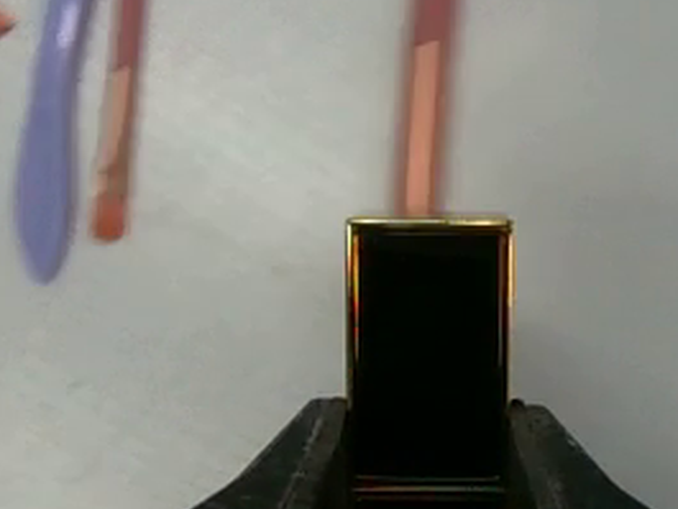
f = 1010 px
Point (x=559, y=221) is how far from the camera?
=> around 228 millimeters
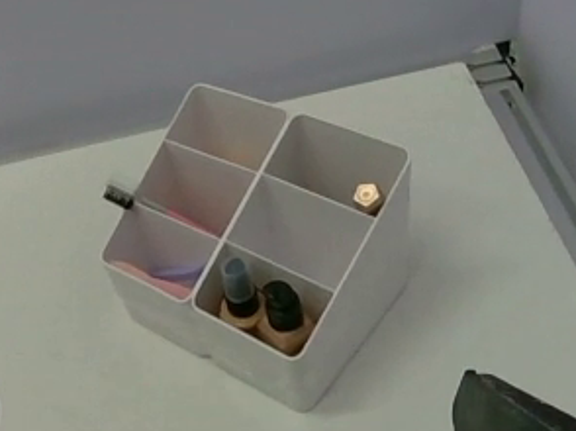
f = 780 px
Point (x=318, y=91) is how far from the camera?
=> around 851 millimeters
